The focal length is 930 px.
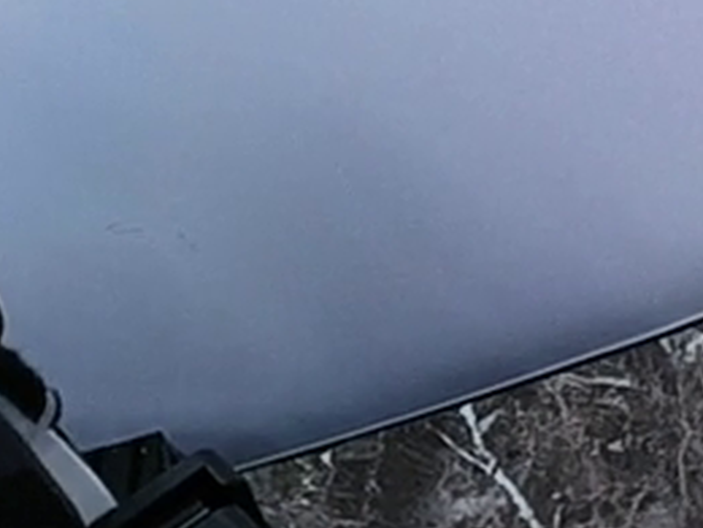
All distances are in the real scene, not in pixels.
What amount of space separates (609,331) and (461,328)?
9.8 cm

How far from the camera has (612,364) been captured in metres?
0.509

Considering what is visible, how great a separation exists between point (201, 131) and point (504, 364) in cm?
23.9

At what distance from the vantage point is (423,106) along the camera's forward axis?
1.548ft

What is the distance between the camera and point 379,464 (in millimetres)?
505

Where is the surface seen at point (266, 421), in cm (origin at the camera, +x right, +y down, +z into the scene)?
(-5.3, 9.9, 57.6)

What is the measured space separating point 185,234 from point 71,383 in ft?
0.425

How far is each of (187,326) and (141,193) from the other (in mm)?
89

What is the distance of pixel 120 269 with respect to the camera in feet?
1.647

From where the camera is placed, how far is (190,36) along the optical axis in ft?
1.434

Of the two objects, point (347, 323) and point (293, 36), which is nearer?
point (293, 36)

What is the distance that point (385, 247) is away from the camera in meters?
0.515

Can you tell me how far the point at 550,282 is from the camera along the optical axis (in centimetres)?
54.1

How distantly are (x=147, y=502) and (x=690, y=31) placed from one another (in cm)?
40.1

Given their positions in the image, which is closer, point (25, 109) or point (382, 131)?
point (25, 109)

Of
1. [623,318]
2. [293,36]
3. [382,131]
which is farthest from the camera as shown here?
[623,318]

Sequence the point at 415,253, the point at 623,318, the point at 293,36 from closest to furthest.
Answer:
the point at 293,36 < the point at 415,253 < the point at 623,318

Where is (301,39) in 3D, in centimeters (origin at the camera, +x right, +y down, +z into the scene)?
(-2.3, -11.0, 44.5)

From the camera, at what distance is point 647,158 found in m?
0.504

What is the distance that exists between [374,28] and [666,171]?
0.190 m

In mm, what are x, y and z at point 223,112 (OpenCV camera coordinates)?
(-64, -77, 460)

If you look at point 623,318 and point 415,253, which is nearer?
point 415,253

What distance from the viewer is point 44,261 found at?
494mm
